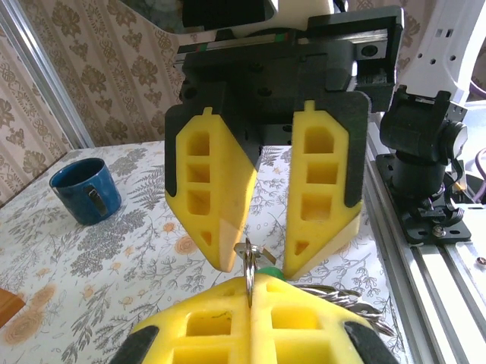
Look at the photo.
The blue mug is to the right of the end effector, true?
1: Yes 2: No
2
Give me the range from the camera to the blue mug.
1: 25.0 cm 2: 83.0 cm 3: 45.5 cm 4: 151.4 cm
3
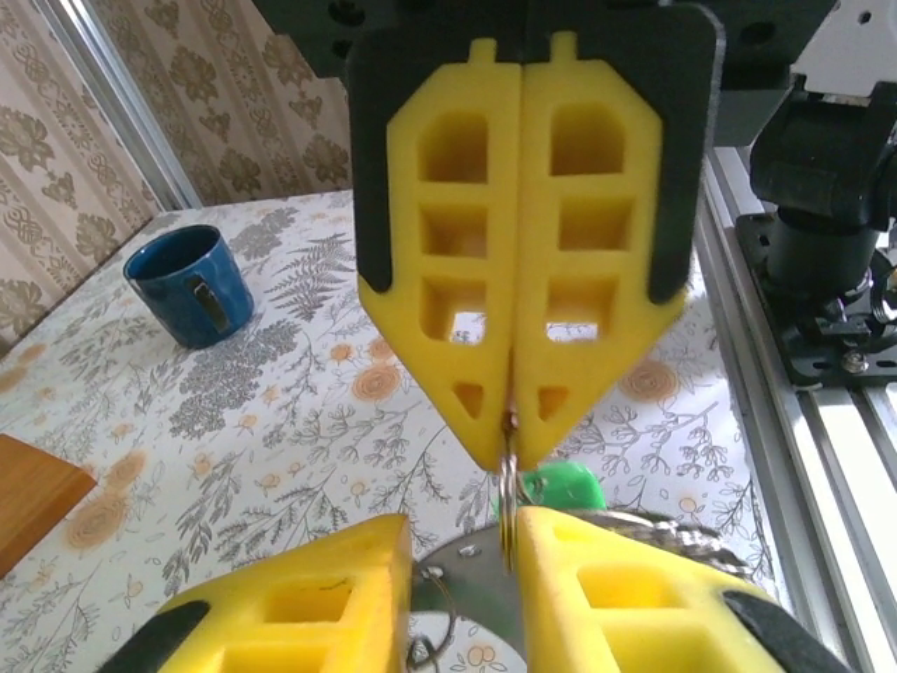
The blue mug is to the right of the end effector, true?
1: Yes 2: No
2
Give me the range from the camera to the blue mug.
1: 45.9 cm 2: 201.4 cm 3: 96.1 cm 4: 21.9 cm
1
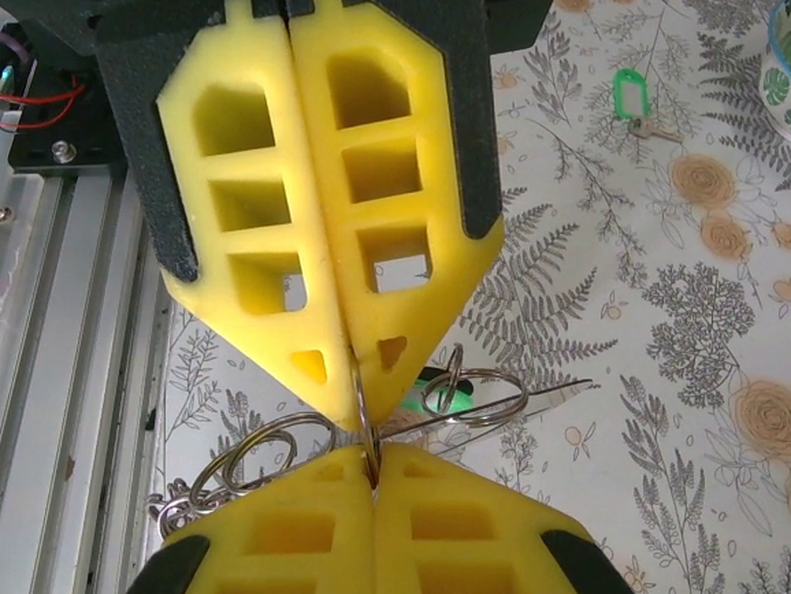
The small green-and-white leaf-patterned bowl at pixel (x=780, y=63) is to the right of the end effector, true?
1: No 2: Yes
2
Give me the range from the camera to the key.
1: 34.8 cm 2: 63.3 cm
1
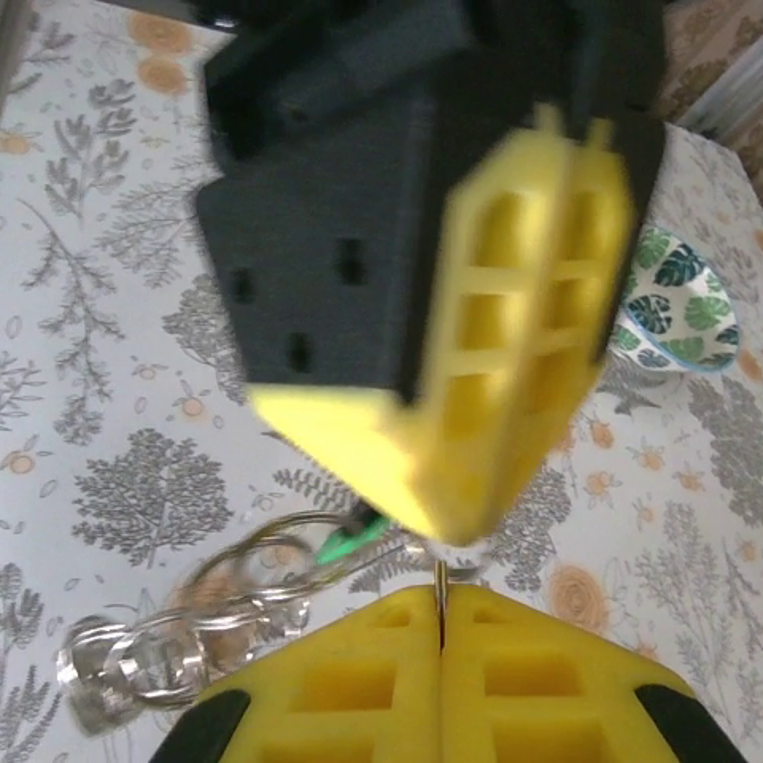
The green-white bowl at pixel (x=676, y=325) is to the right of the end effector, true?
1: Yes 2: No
1
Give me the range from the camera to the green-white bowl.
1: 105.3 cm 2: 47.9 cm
2
